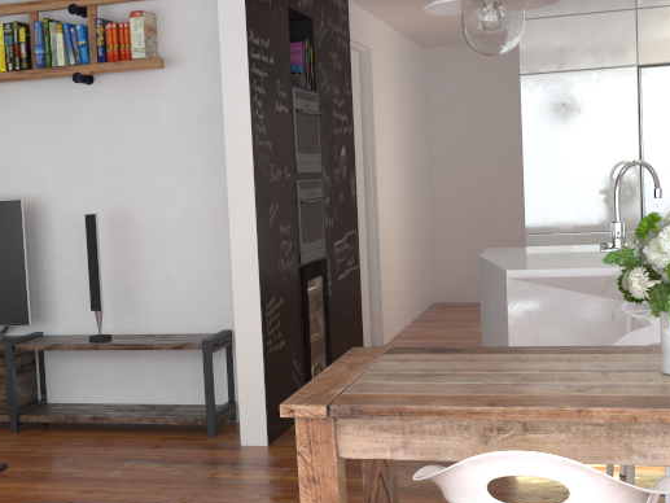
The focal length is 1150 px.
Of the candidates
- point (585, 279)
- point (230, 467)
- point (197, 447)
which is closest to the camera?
point (585, 279)

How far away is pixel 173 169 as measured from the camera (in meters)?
6.21

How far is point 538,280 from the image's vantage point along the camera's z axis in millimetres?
4915

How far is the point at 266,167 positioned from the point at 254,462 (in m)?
1.46

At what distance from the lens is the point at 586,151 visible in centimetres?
670

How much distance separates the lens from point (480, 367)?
3.35m

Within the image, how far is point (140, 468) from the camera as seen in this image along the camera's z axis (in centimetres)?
526

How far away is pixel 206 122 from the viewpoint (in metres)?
6.15

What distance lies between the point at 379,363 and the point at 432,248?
26.7 ft

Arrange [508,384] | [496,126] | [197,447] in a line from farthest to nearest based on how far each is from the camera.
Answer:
[496,126]
[197,447]
[508,384]

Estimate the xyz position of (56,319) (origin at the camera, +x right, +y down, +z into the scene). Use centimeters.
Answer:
(-159, 39, 643)

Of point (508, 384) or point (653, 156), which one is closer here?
point (508, 384)

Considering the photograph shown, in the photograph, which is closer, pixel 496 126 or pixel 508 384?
pixel 508 384

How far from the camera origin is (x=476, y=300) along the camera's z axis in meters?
11.5

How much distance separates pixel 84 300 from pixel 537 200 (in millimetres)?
2651

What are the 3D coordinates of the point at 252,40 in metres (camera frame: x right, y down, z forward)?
(-0.40, -1.02, 5.57)

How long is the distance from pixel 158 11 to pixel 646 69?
271 centimetres

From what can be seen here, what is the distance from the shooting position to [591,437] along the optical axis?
2.80 metres

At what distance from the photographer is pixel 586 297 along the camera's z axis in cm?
492

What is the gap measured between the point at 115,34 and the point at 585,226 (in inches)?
112

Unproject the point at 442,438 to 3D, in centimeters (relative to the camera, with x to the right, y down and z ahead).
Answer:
(26, 46, 288)

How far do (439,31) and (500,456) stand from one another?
26.5ft

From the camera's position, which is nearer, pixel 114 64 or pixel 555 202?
pixel 114 64
